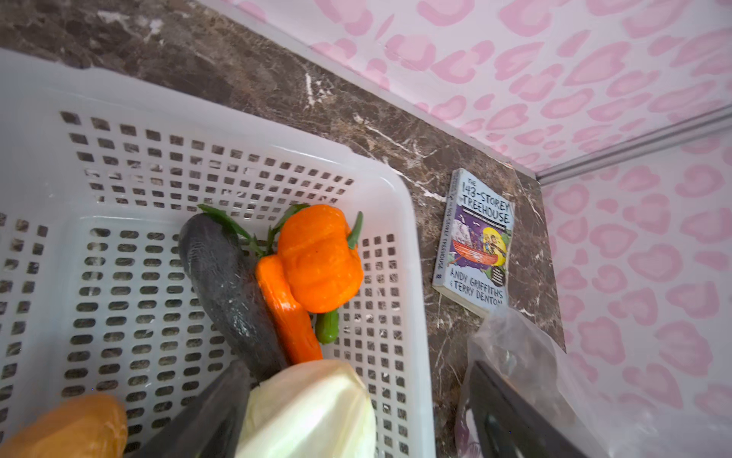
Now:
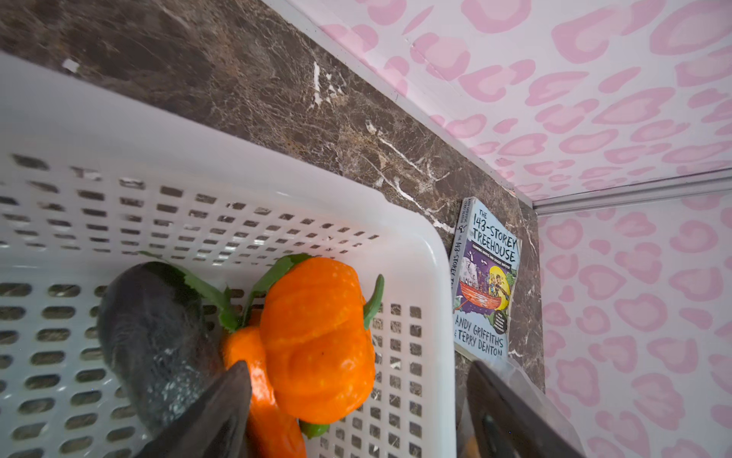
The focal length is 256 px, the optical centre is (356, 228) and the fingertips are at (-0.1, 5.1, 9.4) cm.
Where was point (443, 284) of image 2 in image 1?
[406, 215]
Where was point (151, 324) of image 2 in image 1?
[210, 243]
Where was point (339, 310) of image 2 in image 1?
[326, 226]
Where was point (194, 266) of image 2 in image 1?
[232, 218]
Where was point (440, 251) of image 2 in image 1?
[402, 190]
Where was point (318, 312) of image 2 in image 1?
[312, 227]
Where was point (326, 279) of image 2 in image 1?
[318, 212]
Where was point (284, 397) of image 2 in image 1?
[295, 288]
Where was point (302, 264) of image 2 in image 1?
[304, 209]
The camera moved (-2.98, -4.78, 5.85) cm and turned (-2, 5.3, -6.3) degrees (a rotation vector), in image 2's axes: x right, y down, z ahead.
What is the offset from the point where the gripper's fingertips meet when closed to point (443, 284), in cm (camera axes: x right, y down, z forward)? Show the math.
Match in image 1: (406, 215)
Lens distortion: small
Without the rotation = (406, 215) rotated by (2, -5.3, 6.3) degrees = (383, 210)
Shift in y = 210 - 284 = -74 px
Pixels from centre = 210 - 228 = -18 px
Depth = (focal length × move down - pixels from centre × move ahead) / shift = (256 × (-4.78) - (-18) × 5.85) / (-74) = (-1223.68 - (-105.3)) / (-74) = -1118.38 / (-74) = 15.1 cm
Right of the camera ≈ 5.1 cm
Down from the camera ≈ 3.1 cm
Offset = (right, down, depth) - fingertips = (5.1, 3.1, 15.1) - (-0.1, 5.1, 9.4) = (5.2, -2.0, 5.7) cm
Between the fingers? no
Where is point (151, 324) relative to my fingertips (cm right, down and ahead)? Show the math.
Match in image 1: (210, 243)
Lens distortion: small
Without the rotation = (210, 243) rotated by (2, -5.3, 6.3) degrees = (177, 216)
Shift in y = 216 - 324 = -108 px
Pixels from centre = 216 - 228 = -12 px
Depth = (focal length × move down - pixels from centre × move ahead) / shift = (256 × (-4.78) - (-12) × 5.85) / (-108) = (-1223.68 - (-70.2)) / (-108) = -1153.48 / (-108) = 10.7 cm
Right of the camera ≈ -8.6 cm
Down from the camera ≈ 3.7 cm
Offset = (right, down, depth) - fingertips = (-8.6, 3.7, 10.7) - (-0.1, 5.1, 9.4) = (-8.5, -1.4, 1.3) cm
Between the fingers? no
